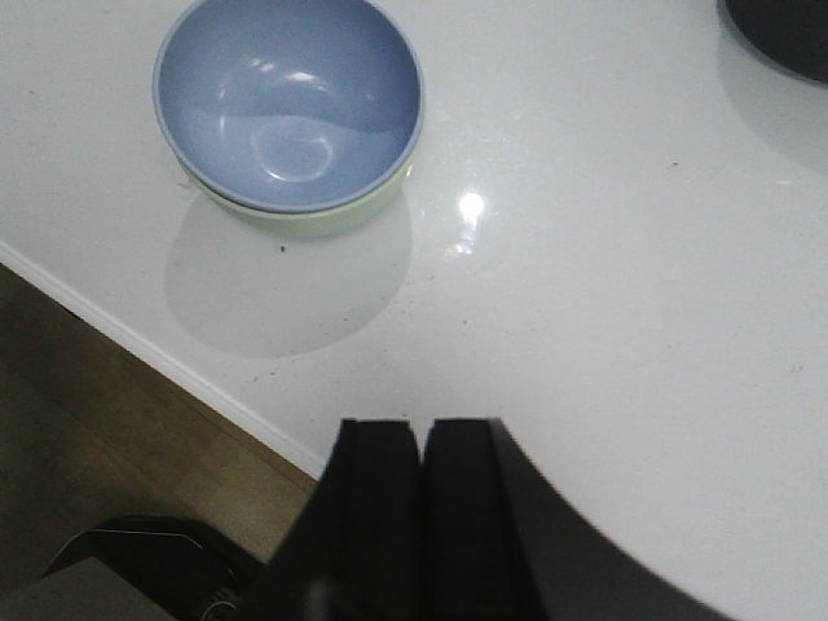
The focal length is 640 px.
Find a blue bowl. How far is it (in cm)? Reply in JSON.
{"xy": [289, 100], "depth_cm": 37.9}
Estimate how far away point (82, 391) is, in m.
1.15
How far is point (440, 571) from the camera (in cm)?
7.8
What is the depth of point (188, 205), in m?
0.38
